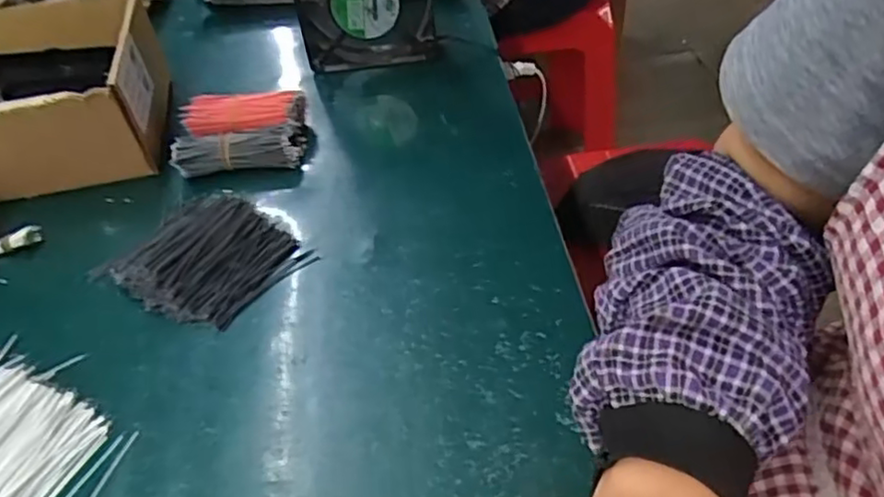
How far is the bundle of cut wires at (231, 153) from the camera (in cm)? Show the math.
Opposite edges: (170, 156), (308, 144)
Real size ≈ 10.9 cm
Size in the image = √((308 − 170)² + (156 − 144)²) = 139 px
Focal length ≈ 670 px
Depth = focal length × real size / size in the image = 670 × 10.9 / 139 = 52.5 cm
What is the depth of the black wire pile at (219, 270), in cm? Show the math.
Opposite edges: (92, 274), (318, 257)
Real size ≈ 15.2 cm
Size in the image = √((318 − 92)² + (274 − 257)²) = 227 px
Depth = focal length × real size / size in the image = 670 × 15.2 / 227 = 44.9 cm
